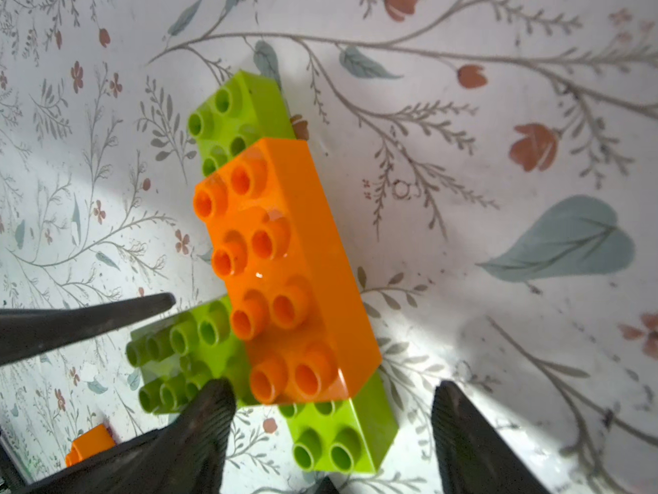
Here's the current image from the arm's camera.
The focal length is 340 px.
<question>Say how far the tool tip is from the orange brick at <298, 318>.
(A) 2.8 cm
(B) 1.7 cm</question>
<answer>A</answer>
